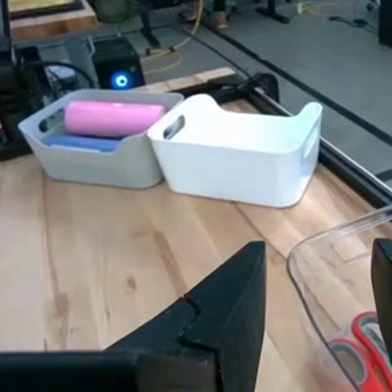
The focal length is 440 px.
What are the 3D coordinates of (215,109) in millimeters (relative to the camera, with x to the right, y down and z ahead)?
(30, -124, 634)

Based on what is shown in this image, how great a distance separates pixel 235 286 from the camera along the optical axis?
7.9 centimetres

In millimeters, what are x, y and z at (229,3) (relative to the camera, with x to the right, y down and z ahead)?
(379, -2179, 4957)

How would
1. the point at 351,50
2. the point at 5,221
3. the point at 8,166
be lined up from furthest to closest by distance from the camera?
the point at 351,50, the point at 8,166, the point at 5,221

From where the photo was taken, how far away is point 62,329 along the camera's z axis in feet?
1.416

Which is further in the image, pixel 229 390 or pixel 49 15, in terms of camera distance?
pixel 49 15

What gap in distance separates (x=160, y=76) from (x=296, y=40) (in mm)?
1251

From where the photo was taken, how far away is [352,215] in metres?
0.482

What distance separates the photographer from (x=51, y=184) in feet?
2.160

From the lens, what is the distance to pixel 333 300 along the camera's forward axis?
39.0cm

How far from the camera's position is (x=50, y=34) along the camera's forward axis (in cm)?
165.6

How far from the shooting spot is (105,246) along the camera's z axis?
20.54 inches

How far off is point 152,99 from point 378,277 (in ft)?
1.974

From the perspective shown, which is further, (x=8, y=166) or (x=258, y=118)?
(x=8, y=166)

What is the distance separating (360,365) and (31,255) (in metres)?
0.373

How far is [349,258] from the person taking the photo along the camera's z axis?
1.405 ft

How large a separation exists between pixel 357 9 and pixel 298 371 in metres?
4.770
